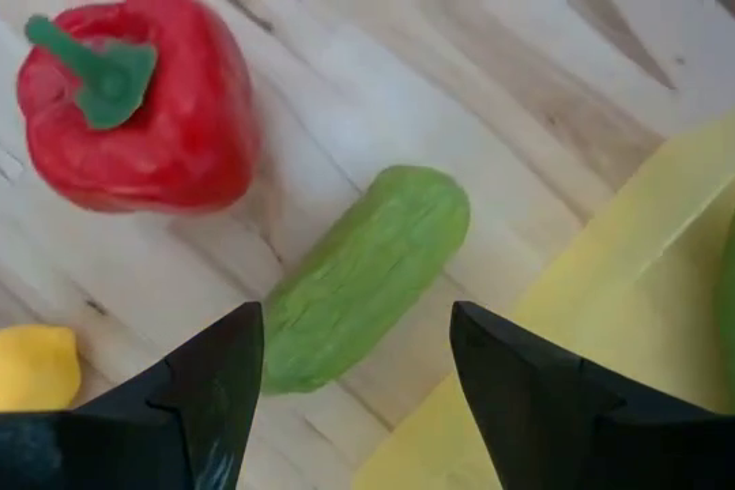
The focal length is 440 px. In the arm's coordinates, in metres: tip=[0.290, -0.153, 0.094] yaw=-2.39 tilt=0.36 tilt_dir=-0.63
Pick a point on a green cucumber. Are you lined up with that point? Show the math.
Green cucumber: at (336, 304)
Where the gripper would land: (356, 296)
Error right in the image: about -0.008 m
Error up in the image: about -0.002 m
Image right, in the arm's axes = (cos(yaw), sin(yaw)) = (cos(-2.39), sin(-2.39)) = (-0.731, -0.683)
Image up, in the arm's axes = (-sin(yaw), cos(yaw)) = (0.683, -0.731)
Move = error right * image right + error up * image up = -0.008 * (-0.731, -0.683) + (-0.002) * (0.683, -0.731) = (0.004, 0.007) m
New position = tip + move = (0.290, -0.153) + (0.004, 0.007) = (0.294, -0.146) m
Length of the move = sqrt(0.004^2 + 0.007^2) = 0.008 m
Lined up (within 0.02 m)? 0.008 < 0.02, so yes
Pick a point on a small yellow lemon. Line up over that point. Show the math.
Small yellow lemon: at (17, 373)
Where the gripper would land: (356, 296)
Error right in the image: about -0.138 m
Error up in the image: about -0.034 m
Image right, in the arm's axes = (cos(yaw), sin(yaw)) = (cos(-2.39), sin(-2.39)) = (-0.731, -0.683)
Image up, in the arm's axes = (-sin(yaw), cos(yaw)) = (0.683, -0.731)
Move = error right * image right + error up * image up = -0.138 * (-0.731, -0.683) + (-0.034) * (0.683, -0.731) = (0.078, 0.119) m
New position = tip + move = (0.290, -0.153) + (0.078, 0.119) = (0.368, -0.034) m
Length of the move = sqrt(0.078^2 + 0.119^2) = 0.142 m
Lined up before the move (within 0.02 m)? 0.142 >= 0.02, so no
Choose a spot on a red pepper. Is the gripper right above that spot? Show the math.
Red pepper: at (143, 143)
Where the gripper would land: (356, 296)
Error right in the image: about -0.065 m
Error up in the image: about 0.049 m
Image right, in the arm's axes = (cos(yaw), sin(yaw)) = (cos(-2.39), sin(-2.39)) = (-0.731, -0.683)
Image up, in the arm's axes = (-sin(yaw), cos(yaw)) = (0.683, -0.731)
Move = error right * image right + error up * image up = -0.065 * (-0.731, -0.683) + 0.049 * (0.683, -0.731) = (0.081, 0.009) m
New position = tip + move = (0.290, -0.153) + (0.081, 0.009) = (0.371, -0.144) m
Length of the move = sqrt(0.081^2 + 0.009^2) = 0.081 m
Lined up (within 0.02 m)? 0.081 >= 0.02, so no
